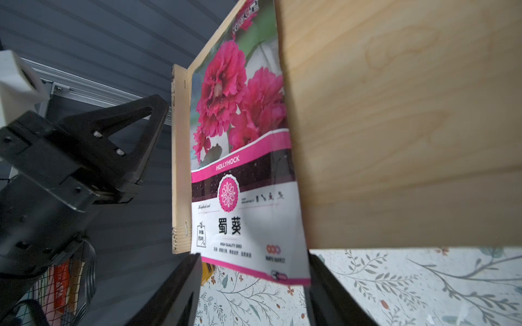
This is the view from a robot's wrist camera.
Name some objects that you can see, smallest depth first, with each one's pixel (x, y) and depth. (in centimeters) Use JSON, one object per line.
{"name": "wooden box", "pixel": [405, 117], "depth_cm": 7.2}
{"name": "red package", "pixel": [61, 275], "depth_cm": 30.9}

